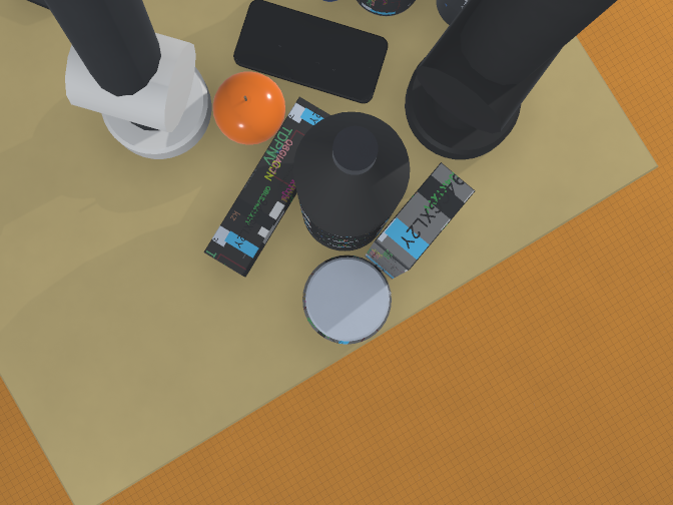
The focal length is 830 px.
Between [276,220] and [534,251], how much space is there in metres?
0.793

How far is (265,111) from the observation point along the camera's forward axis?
80.0cm

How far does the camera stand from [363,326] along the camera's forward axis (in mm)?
746

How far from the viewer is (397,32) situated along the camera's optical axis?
870 mm

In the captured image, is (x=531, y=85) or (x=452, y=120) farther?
(x=452, y=120)

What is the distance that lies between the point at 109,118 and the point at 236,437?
793mm

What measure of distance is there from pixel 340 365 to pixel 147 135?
0.755 metres

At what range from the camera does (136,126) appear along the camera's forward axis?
0.823 meters

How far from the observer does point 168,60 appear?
27.53 inches

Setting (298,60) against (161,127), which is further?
(298,60)

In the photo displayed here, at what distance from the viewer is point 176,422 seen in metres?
0.837

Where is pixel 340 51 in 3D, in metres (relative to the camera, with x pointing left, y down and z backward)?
(-0.004, -0.208, -0.859)

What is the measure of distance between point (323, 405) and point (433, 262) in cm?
68.6

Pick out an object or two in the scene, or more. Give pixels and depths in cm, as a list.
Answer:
- jar [347, 300]: 74.8 cm
- phone [310, 51]: 85.9 cm
- box [263, 194]: 81.7 cm

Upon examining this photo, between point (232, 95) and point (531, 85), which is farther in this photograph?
point (232, 95)

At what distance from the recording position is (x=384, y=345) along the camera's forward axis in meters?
1.483

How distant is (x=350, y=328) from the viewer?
29.36 inches

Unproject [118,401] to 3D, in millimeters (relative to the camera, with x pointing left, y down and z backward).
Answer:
(220, 150, -838)
